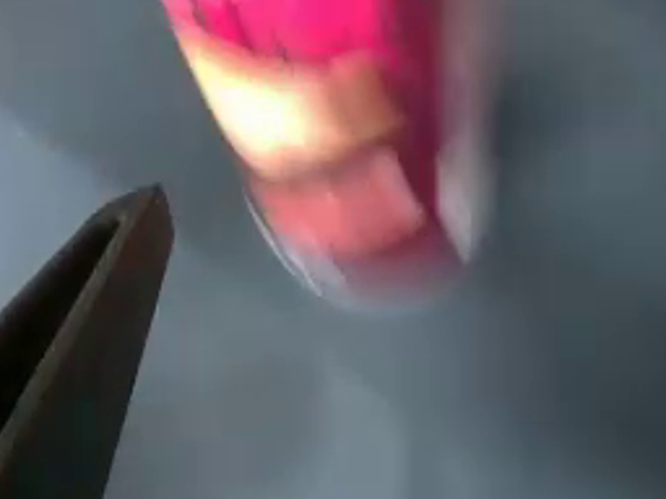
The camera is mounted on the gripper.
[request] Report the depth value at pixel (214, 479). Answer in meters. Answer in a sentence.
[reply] Relative to the camera, pixel (214, 479) sits at a depth of 0.220 m.
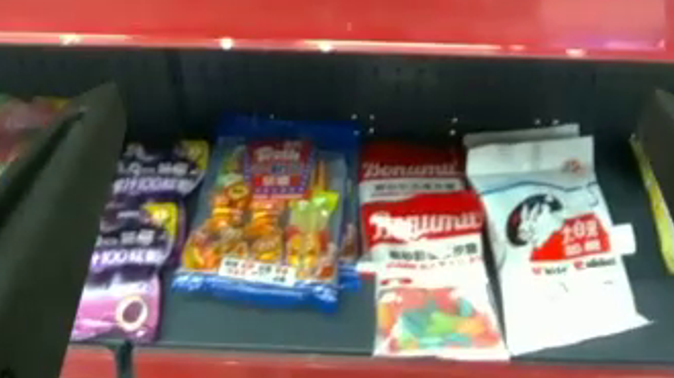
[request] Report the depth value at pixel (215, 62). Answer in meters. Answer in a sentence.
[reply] Relative to the camera, pixel (215, 62) sits at a depth of 0.750 m.
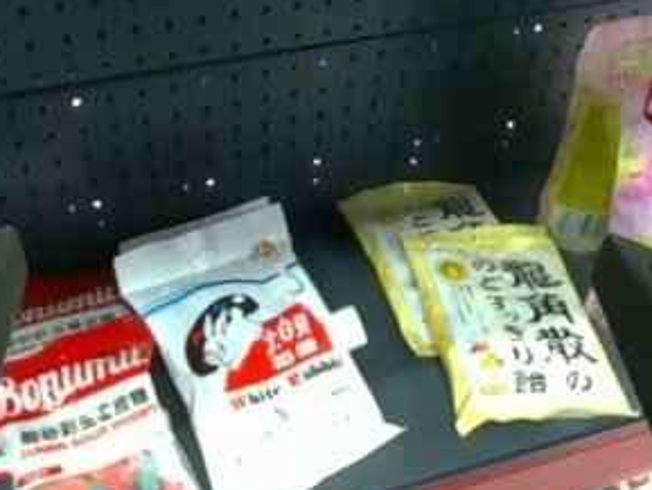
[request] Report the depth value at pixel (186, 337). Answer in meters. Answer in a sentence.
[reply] Relative to the camera, pixel (186, 337) sits at a depth of 0.517 m.
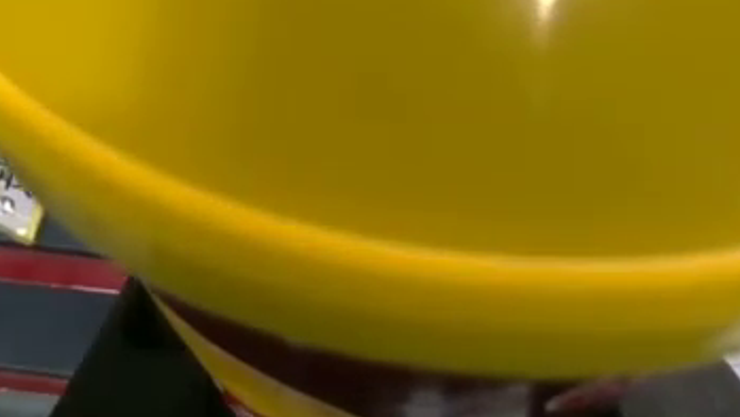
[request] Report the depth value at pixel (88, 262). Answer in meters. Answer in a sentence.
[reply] Relative to the camera, pixel (88, 262) sits at a depth of 0.670 m.
